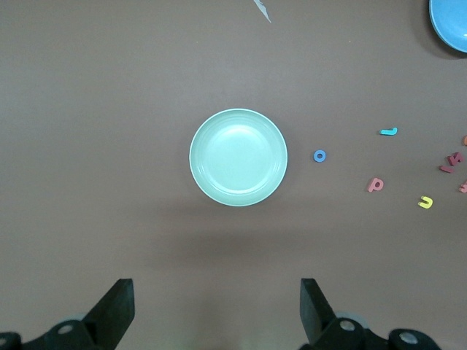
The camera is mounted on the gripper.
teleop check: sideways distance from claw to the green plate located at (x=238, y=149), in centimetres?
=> Right by 1.6 centimetres
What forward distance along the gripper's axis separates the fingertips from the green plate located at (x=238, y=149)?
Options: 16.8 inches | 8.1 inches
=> 16.8 inches
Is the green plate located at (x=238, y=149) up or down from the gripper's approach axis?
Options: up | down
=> up
